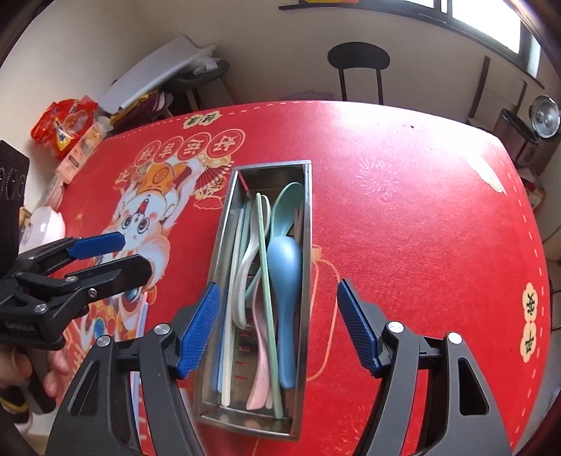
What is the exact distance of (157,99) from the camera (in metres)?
0.670

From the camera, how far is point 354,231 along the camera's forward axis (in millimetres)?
236

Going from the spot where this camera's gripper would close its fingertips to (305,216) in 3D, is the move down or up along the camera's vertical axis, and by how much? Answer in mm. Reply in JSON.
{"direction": "up", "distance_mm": 53}

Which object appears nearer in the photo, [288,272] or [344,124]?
[288,272]

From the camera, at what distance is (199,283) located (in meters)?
0.243

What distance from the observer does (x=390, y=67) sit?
2.334 feet

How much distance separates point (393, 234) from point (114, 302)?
39.9 cm

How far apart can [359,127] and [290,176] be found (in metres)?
0.177

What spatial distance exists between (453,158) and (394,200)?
0.169m

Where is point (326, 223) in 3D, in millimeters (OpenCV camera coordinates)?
(58, -11, 248)

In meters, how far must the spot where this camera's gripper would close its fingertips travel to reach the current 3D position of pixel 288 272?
0.063

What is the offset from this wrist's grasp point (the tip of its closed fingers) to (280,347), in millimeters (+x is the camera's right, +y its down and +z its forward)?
(2, 66, 47)

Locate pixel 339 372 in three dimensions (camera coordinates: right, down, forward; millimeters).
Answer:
(60, 133, 170)

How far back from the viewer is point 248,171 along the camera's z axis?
10.20 inches

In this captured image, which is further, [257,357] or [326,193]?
[326,193]

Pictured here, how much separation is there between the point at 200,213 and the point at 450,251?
0.334 m

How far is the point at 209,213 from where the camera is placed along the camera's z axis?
0.949 ft

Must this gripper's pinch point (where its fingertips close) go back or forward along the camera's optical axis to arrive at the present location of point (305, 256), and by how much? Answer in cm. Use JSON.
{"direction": "forward", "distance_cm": 6.1}

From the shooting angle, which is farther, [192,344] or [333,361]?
[333,361]

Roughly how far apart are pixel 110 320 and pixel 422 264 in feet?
1.407

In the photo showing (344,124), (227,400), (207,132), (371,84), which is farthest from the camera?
(371,84)

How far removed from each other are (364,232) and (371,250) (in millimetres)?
24

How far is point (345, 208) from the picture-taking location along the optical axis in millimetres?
252

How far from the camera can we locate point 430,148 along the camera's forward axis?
27.4 centimetres

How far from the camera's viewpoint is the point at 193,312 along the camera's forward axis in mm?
89

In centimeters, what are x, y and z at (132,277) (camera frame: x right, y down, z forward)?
(-8.3, 2.6, 10.3)

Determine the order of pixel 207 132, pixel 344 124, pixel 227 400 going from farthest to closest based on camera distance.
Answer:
pixel 207 132
pixel 344 124
pixel 227 400
